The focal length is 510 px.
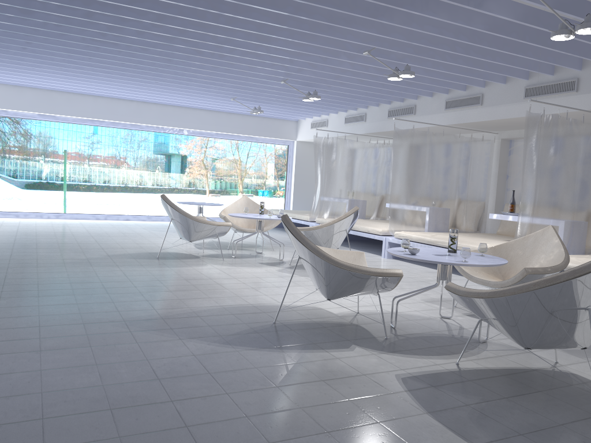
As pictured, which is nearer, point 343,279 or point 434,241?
point 343,279

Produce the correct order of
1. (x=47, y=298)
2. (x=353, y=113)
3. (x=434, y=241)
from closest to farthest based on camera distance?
(x=47, y=298), (x=434, y=241), (x=353, y=113)

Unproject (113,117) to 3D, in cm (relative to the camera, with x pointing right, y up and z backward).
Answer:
(-361, 207, -1018)

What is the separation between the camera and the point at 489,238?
22.9 feet

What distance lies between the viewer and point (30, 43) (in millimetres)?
6352

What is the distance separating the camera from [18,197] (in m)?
11.1

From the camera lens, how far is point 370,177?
9690 millimetres

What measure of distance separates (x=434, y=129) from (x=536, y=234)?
4.24 m

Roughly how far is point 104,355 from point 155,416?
80 cm

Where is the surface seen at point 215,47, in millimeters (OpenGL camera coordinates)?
(-936, 2045, -5994)

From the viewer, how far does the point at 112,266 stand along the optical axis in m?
5.32

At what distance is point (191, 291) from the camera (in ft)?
14.4

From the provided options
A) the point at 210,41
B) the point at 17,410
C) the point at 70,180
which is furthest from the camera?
the point at 70,180

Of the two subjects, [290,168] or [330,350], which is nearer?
[330,350]

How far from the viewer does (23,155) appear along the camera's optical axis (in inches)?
437

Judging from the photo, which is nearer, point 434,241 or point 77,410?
point 77,410

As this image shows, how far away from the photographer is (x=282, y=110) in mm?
10647

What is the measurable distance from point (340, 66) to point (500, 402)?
4.87 metres

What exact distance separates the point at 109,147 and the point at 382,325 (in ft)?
32.5

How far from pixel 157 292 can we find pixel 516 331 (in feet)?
9.28

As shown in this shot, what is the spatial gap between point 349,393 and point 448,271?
1.50 meters

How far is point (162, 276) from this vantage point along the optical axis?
16.2 ft

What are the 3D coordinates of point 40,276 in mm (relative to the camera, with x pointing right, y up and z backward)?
(-2288, -494, -4585)
